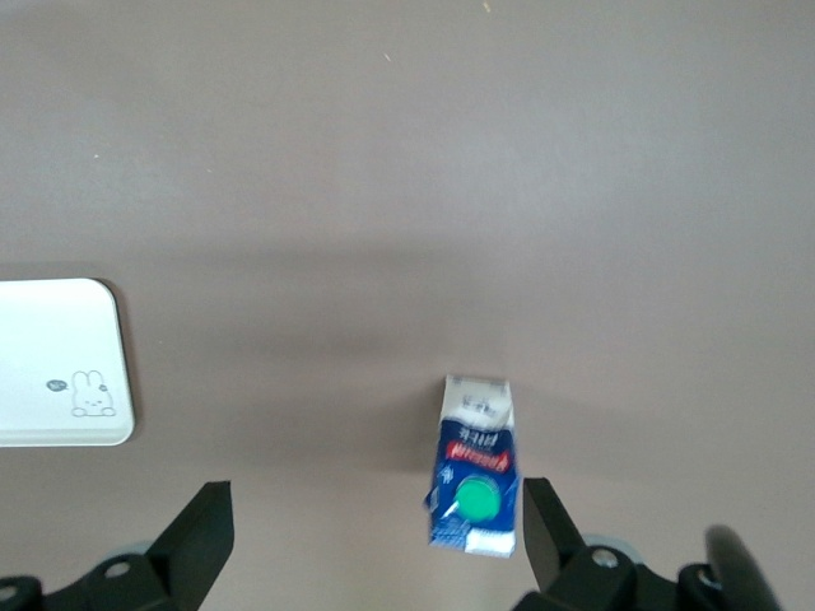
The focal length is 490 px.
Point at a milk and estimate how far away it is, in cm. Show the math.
Position in the image: (479, 466)
Edges: (435, 464), (517, 468)
Size in the image = sqrt((517 - 435)^2 + (468 - 464)^2) = 82 px
True size ≈ 7.1 cm
Distance from the camera = focal length * true size / size in the image = 490 * 7.1 / 82 = 42.4 cm
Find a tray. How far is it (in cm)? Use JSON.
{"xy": [56, 362], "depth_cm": 62.3}
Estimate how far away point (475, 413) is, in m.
0.504
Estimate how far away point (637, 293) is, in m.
0.557
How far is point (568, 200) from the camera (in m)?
0.543
